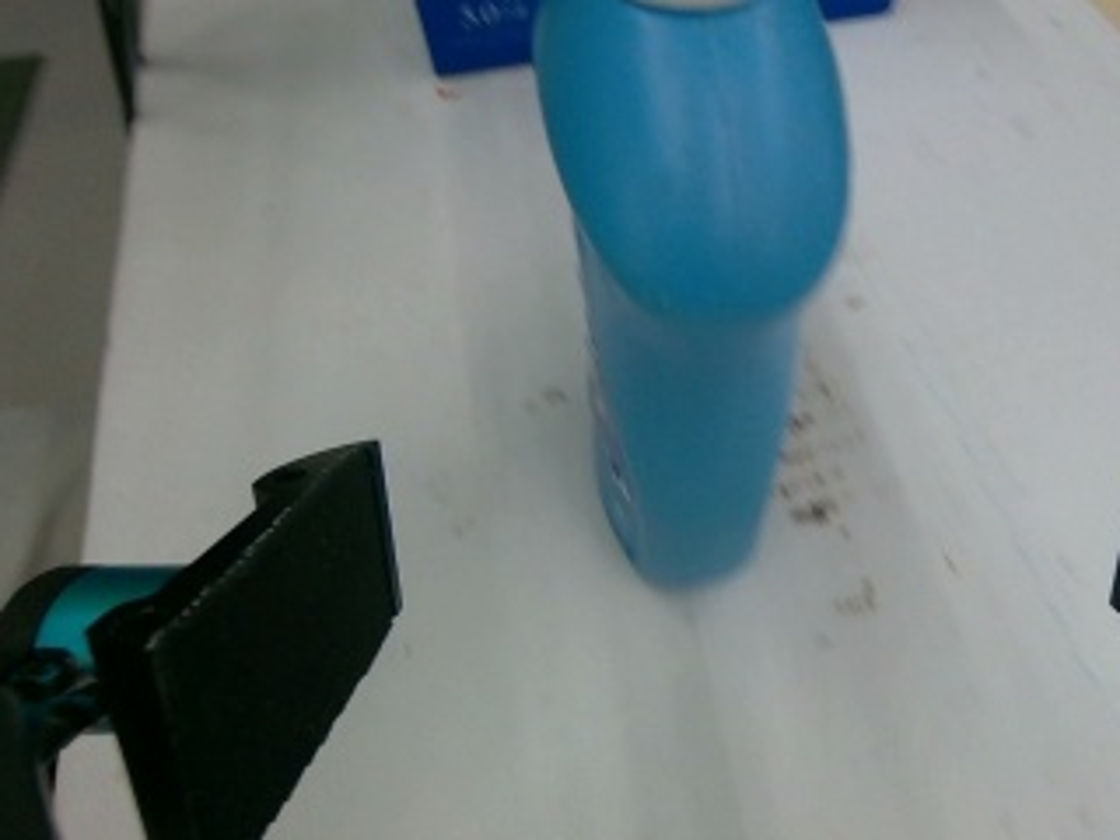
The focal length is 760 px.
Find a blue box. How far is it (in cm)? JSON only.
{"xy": [463, 40], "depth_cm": 36.2}
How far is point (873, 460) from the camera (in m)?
0.27
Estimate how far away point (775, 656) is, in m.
0.24
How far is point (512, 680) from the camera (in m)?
0.23
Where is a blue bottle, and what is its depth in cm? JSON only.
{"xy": [691, 89], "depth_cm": 11.7}
